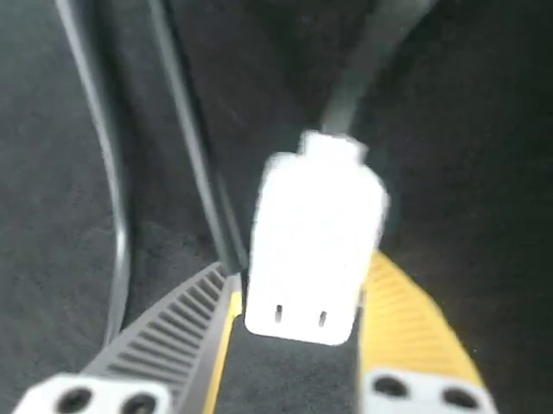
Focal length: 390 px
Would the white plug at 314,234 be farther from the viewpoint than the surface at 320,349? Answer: no
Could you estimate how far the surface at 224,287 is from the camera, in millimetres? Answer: 106 mm
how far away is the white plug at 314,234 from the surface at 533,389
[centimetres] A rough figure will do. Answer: 11 cm
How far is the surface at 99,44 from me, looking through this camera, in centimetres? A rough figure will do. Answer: 10 cm
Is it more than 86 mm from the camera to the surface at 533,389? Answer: yes
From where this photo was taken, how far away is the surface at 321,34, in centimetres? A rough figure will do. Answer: 10 cm
